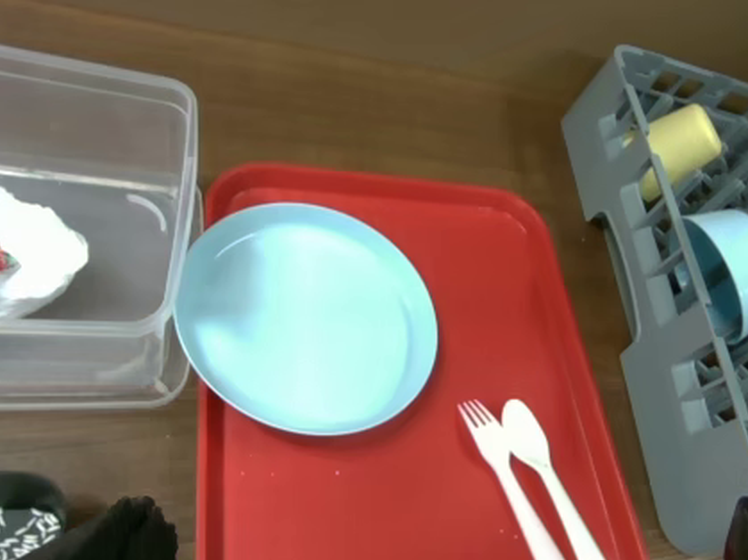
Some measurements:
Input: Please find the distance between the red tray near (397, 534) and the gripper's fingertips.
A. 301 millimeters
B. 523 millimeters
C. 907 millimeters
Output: A
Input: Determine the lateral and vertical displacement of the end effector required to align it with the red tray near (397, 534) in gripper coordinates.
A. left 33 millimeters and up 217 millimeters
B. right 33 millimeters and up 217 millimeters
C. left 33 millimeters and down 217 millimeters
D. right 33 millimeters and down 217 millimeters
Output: C
